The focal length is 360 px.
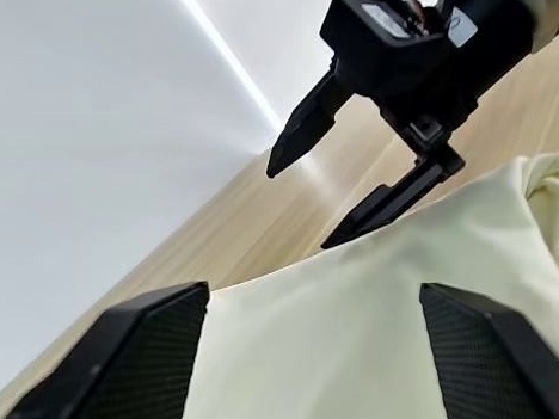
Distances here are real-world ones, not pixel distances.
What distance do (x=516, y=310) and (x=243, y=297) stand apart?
0.815 ft

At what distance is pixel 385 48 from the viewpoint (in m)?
0.171

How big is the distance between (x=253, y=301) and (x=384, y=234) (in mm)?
120

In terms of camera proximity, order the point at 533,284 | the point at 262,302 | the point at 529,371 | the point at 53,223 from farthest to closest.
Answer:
1. the point at 53,223
2. the point at 262,302
3. the point at 533,284
4. the point at 529,371

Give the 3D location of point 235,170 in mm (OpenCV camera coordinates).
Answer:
(-97, -87, 838)

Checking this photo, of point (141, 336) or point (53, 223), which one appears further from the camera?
point (53, 223)

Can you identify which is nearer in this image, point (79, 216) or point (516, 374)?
point (516, 374)

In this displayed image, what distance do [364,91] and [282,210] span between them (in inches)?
11.95

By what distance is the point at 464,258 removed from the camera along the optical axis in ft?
0.600

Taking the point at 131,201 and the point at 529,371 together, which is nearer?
the point at 529,371

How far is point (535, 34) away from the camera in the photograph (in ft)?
0.650

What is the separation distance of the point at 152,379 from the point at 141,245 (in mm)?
682

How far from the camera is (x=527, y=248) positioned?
172mm

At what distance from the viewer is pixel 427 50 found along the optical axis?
7.04 inches

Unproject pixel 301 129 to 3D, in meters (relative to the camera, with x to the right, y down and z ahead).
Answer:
(0.015, -0.051, 0.238)

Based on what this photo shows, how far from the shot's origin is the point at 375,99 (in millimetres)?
197

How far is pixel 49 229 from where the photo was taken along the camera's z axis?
637 mm

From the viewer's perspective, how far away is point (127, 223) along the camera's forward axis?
702mm

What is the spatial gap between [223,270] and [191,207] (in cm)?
35.9

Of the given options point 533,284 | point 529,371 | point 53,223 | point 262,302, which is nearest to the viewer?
point 529,371

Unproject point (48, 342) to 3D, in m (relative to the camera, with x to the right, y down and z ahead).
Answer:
(-0.374, 0.216, 0.600)

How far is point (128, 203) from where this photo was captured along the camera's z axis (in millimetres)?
710

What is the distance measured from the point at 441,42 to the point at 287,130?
101 millimetres
